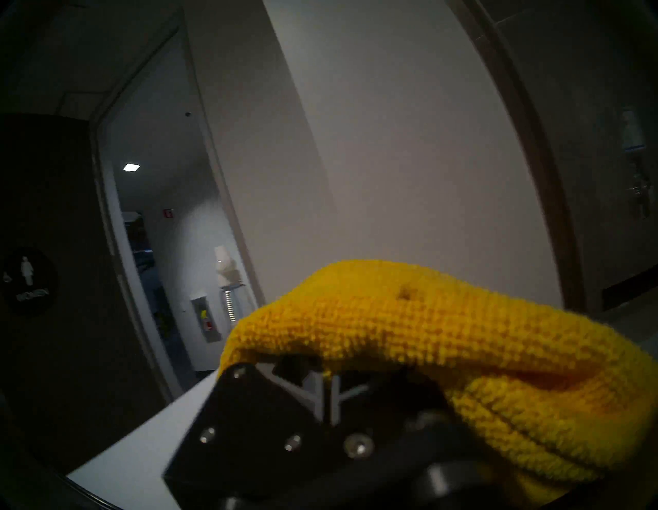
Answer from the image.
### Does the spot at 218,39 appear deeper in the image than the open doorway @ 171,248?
nope

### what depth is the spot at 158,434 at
about 380 mm

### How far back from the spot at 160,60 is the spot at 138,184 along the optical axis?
about 1727 mm

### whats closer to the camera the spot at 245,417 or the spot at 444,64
the spot at 245,417

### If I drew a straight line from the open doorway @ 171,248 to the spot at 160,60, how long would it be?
about 2829 mm

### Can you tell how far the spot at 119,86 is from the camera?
about 1037 mm

